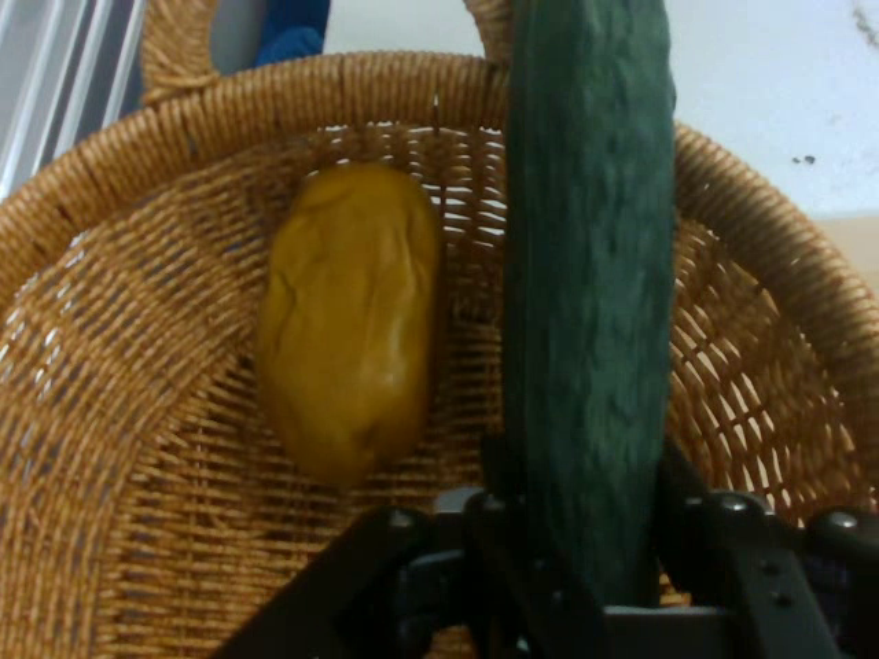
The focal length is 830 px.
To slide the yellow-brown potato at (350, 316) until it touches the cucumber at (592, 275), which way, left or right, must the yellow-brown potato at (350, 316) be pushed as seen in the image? right
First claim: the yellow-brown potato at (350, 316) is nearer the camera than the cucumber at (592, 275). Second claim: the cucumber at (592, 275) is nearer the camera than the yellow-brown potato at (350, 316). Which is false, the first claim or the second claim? the first claim
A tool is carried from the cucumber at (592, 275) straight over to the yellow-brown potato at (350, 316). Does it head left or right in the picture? left
